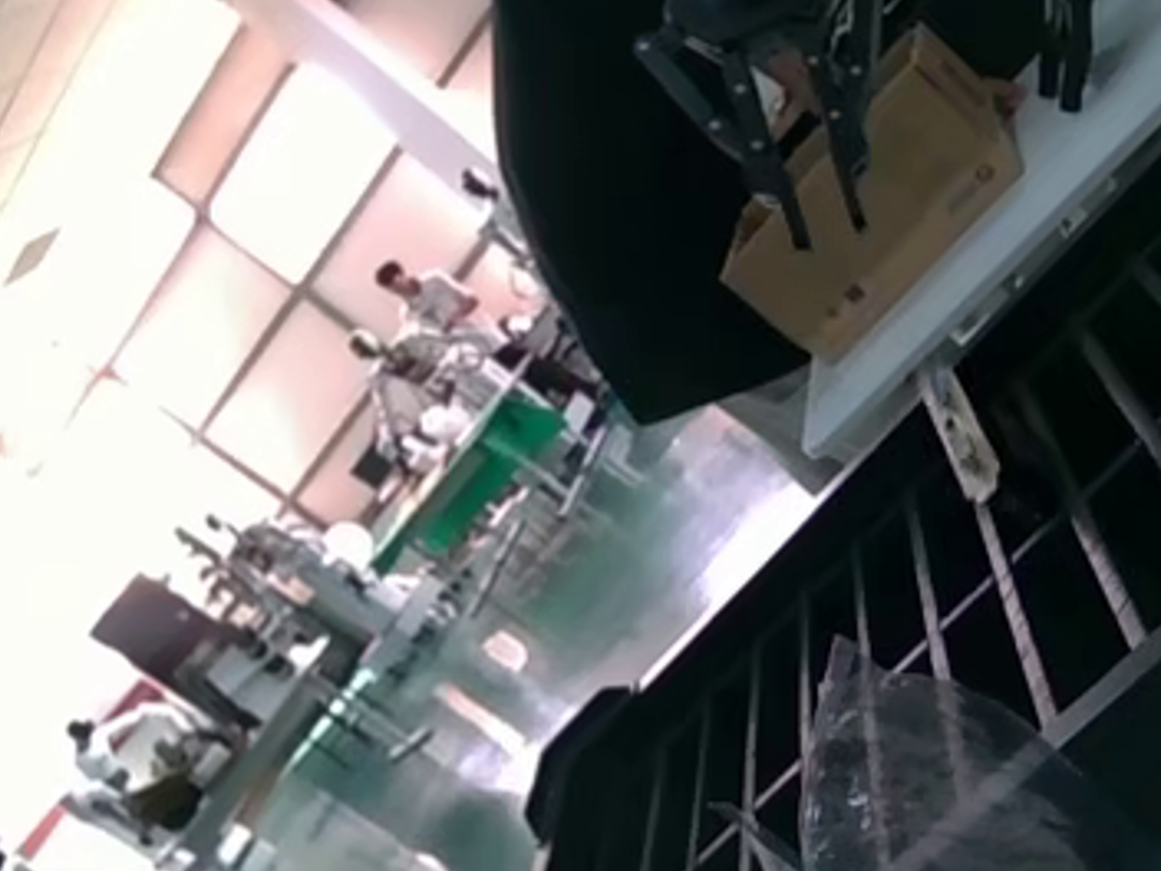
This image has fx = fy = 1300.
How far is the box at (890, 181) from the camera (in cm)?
137.3
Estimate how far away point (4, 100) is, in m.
5.92
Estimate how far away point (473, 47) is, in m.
7.39
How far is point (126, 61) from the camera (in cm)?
671.9
